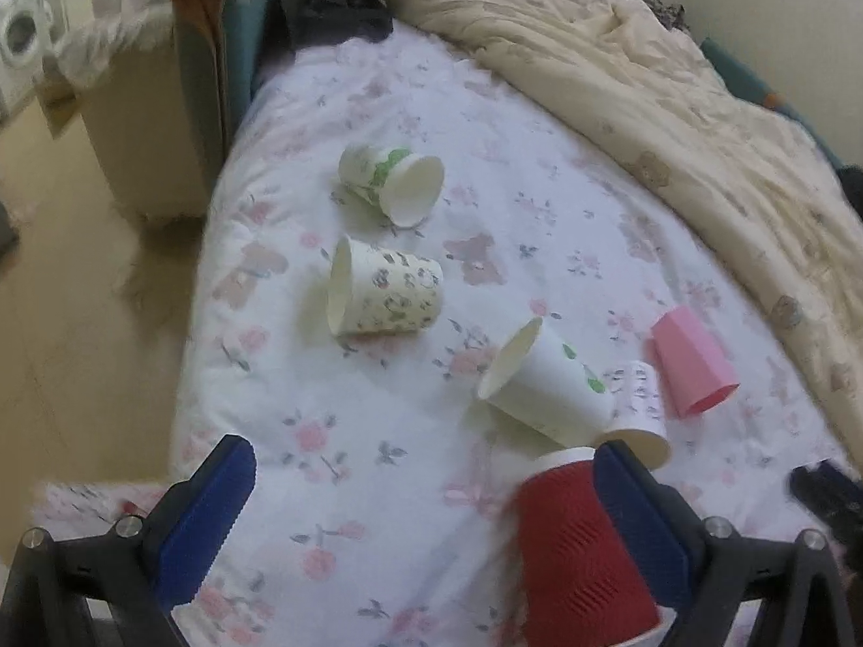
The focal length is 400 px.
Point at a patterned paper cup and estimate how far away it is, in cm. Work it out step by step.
Pixel: (378, 289)
Endpoints: (383, 331), (385, 249)
Size in pixels = √((385 − 383)² + (331 − 249)²) = 82 px
Physical size ≈ 5.5 cm
Distance = focal length × physical size / size in pixels = 400 × 5.5 / 82 = 26.8 cm
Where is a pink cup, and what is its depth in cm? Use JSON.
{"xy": [700, 377], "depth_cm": 29.0}
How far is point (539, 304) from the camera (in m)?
0.349
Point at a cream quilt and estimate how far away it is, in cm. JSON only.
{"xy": [740, 171], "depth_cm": 54.9}
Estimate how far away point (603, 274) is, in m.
0.392
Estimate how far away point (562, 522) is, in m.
0.194
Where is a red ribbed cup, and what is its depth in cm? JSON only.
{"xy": [588, 595], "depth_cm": 15.9}
